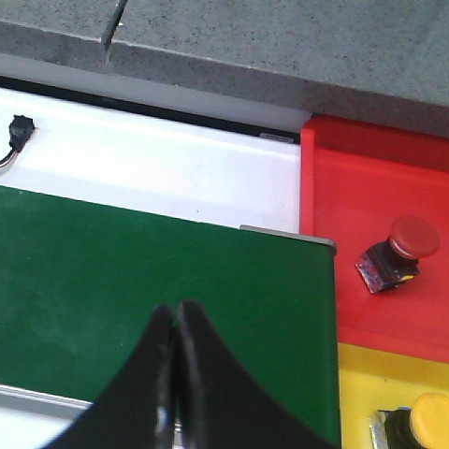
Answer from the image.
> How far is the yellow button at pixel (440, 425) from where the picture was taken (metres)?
0.293
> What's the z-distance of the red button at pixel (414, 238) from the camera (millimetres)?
371
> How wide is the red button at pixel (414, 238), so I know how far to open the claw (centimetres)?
3.8
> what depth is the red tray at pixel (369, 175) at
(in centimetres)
50.7
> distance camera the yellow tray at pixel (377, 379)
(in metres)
0.380
